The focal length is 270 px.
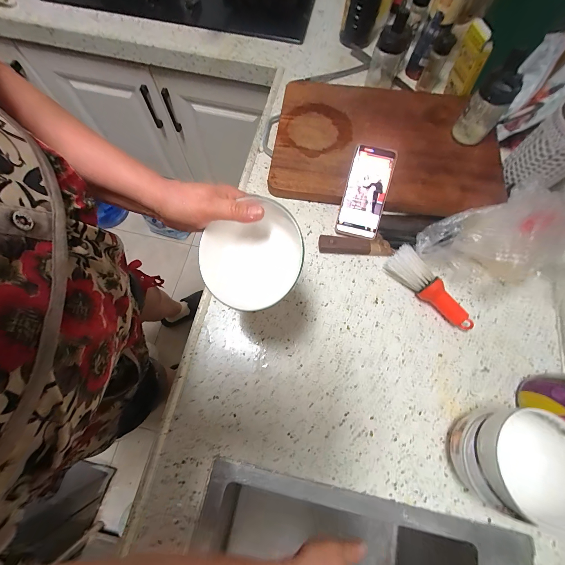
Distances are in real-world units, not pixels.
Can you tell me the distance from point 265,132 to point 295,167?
129mm

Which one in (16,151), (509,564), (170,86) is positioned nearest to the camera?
(16,151)

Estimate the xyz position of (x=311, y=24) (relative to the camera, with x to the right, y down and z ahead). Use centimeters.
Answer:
(7.5, -66.7, 70.0)

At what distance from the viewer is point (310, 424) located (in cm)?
39.8

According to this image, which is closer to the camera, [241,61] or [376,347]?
[376,347]

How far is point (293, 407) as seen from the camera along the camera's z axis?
405 millimetres

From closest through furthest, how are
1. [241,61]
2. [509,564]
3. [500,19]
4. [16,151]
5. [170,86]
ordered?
1. [16,151]
2. [509,564]
3. [500,19]
4. [241,61]
5. [170,86]

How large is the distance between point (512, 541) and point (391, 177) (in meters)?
0.553

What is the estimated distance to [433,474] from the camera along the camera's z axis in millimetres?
383

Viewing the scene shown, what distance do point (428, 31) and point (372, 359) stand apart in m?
0.674

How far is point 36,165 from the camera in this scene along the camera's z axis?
0.622 ft

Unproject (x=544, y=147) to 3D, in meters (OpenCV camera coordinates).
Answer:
(0.424, -0.219, 0.438)

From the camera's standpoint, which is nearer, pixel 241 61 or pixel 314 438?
pixel 314 438

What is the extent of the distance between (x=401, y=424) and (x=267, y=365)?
0.713 feet

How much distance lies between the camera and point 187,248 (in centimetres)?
130.0

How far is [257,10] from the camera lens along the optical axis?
2.490 feet

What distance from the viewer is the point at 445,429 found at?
1.320 feet

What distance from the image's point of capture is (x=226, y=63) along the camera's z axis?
64.3cm

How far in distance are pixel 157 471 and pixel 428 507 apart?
37.6 centimetres

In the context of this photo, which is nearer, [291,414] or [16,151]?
[16,151]

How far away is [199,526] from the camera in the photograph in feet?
1.178

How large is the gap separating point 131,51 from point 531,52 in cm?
85.8

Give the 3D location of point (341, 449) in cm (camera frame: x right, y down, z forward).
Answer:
(8.5, 24.0, 38.9)
